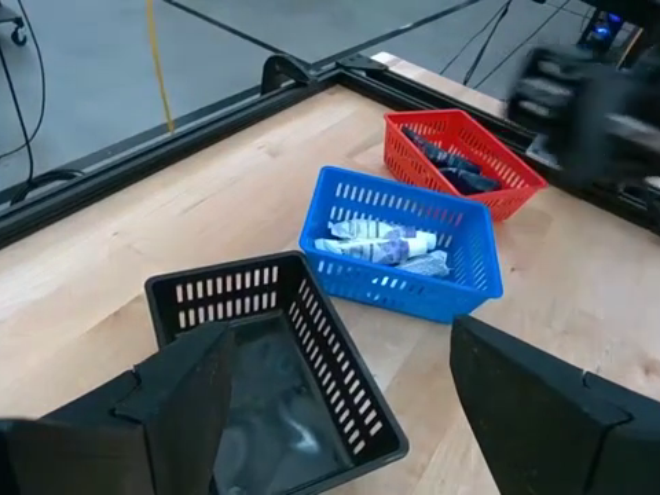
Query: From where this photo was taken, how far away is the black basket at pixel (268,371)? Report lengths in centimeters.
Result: 30.8 centimeters or so.
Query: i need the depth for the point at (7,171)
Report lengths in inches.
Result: Estimated at 63.2 inches.
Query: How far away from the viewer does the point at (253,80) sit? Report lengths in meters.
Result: About 2.479 meters.
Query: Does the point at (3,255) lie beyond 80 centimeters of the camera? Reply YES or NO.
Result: NO.
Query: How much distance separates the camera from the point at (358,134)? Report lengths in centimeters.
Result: It's 56.7 centimeters away.
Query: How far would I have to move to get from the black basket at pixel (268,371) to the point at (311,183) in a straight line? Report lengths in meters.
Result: Roughly 0.229 meters in a straight line.
